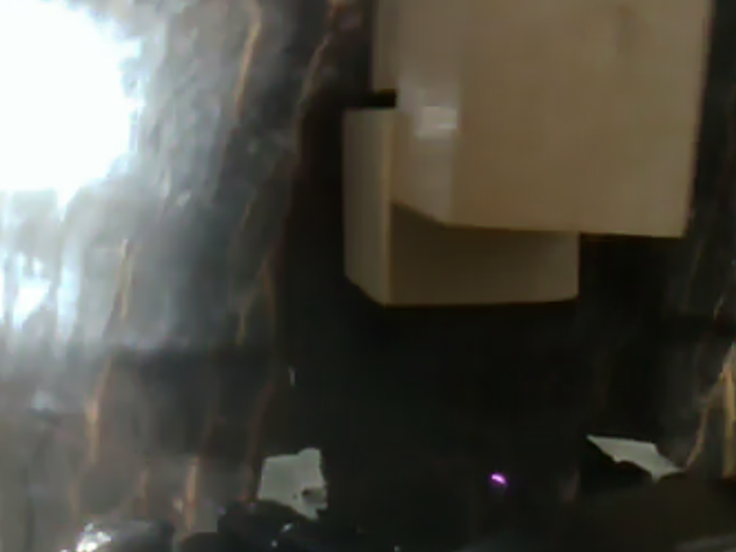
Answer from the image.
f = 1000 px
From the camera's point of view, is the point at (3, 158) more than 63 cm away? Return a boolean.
False
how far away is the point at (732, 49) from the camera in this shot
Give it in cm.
Its depth is about 30.9 cm.
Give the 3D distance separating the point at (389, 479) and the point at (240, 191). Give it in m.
Looks like 0.098 m.
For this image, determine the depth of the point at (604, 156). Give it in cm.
Estimated at 19.9 cm.
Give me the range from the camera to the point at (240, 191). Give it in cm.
28.1 cm from the camera.
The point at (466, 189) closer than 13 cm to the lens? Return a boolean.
False
